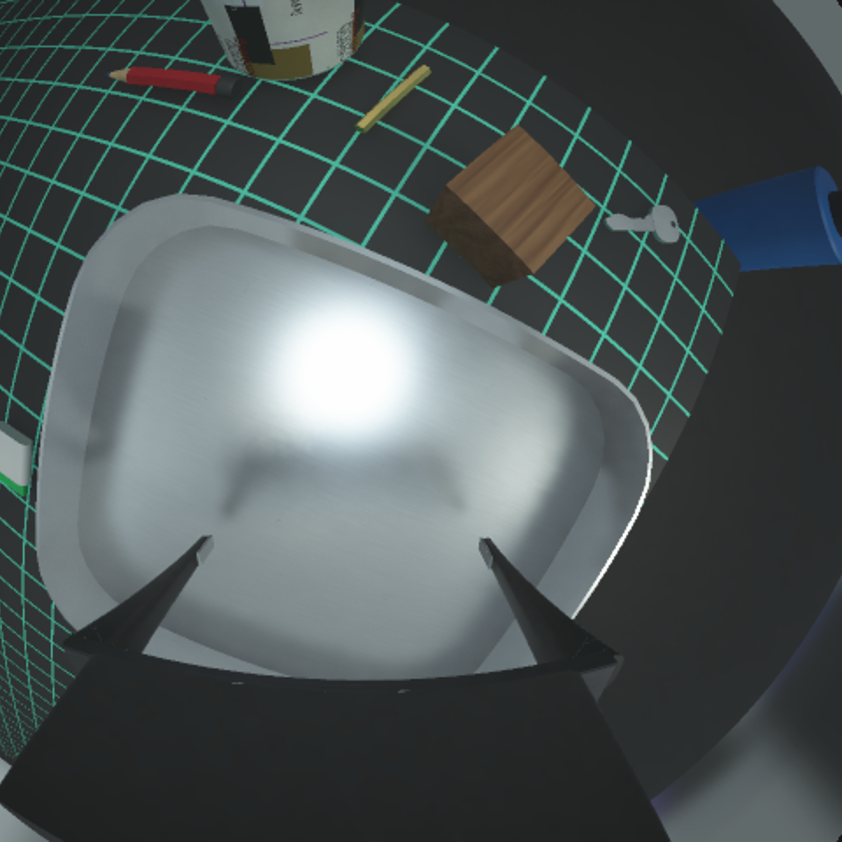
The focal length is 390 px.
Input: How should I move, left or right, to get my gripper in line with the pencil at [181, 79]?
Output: Left
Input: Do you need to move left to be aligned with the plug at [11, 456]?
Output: Yes
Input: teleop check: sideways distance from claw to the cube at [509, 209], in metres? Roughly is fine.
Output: 0.05 metres to the right
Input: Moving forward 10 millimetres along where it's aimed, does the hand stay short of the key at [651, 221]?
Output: Yes
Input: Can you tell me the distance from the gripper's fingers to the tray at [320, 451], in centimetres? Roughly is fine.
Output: Roughly 4 centimetres
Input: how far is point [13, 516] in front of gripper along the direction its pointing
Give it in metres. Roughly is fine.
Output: Roughly 0.01 metres
